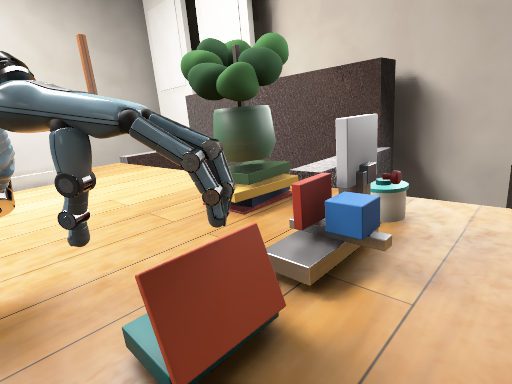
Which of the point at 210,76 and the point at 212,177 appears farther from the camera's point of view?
the point at 210,76

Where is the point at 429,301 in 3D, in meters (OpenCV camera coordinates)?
(0.216, 0.136, 0.372)

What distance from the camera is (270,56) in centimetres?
70.2

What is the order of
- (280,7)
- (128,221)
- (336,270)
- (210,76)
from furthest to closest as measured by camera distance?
(280,7), (128,221), (210,76), (336,270)

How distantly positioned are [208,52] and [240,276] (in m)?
0.651

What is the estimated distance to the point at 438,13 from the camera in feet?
4.803

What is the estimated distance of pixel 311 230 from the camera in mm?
501

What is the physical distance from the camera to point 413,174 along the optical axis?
1.721m

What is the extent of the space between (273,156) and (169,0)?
5.414ft

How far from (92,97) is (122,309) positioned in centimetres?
29.9

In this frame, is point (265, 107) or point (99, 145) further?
point (99, 145)

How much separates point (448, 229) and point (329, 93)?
4.084 feet

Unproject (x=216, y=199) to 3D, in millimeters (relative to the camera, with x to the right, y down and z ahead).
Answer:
(-33, 6, 249)

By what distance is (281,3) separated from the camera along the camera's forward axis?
205.3 cm

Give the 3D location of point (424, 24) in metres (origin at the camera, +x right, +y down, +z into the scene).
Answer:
(0.853, -0.848, 1.514)

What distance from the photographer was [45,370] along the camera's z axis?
0.318m

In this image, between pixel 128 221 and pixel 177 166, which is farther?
pixel 177 166

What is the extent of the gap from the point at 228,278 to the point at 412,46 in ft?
5.758

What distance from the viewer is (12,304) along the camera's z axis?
1.473 ft

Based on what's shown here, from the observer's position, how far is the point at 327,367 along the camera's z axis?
0.953ft

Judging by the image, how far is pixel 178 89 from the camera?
2720mm

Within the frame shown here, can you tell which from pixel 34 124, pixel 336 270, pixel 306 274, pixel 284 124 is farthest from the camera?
pixel 284 124

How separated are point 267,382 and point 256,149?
1.903 ft
